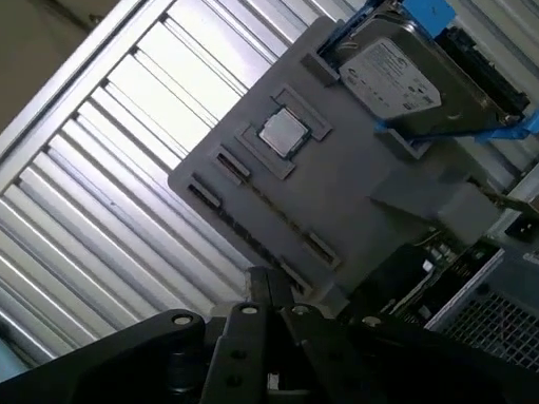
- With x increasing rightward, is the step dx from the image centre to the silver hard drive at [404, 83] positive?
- yes
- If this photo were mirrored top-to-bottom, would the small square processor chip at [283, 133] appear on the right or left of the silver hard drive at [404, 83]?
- left
